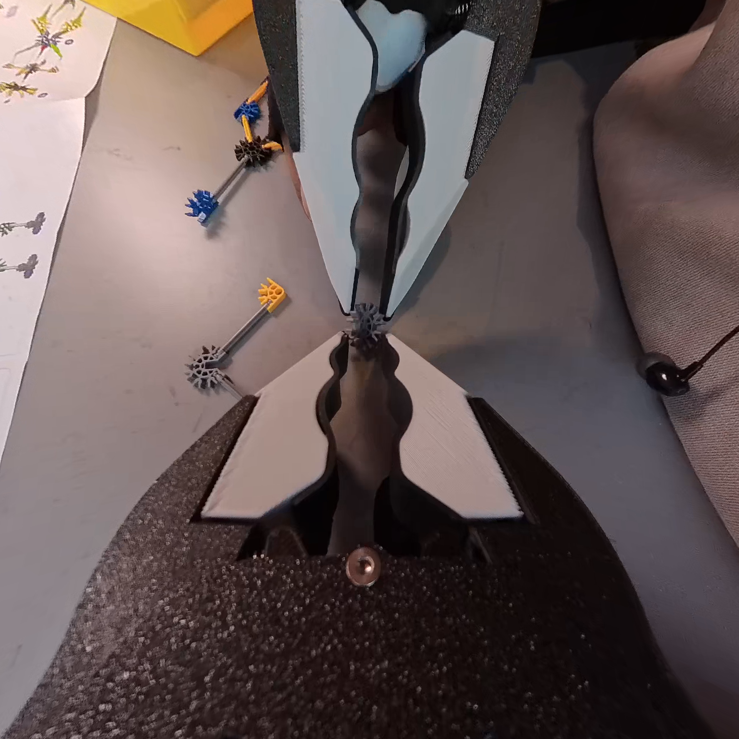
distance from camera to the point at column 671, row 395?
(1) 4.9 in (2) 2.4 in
(1) 4.9 in
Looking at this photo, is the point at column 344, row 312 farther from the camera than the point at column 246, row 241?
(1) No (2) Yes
(1) No
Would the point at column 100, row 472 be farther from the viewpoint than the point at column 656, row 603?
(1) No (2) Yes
(2) Yes
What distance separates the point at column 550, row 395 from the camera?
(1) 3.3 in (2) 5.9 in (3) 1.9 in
(2) 5.9 in
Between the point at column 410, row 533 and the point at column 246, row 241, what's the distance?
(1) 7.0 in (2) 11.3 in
(1) 7.0 in
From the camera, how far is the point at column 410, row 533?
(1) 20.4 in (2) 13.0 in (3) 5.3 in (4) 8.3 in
(3) 5.3 in
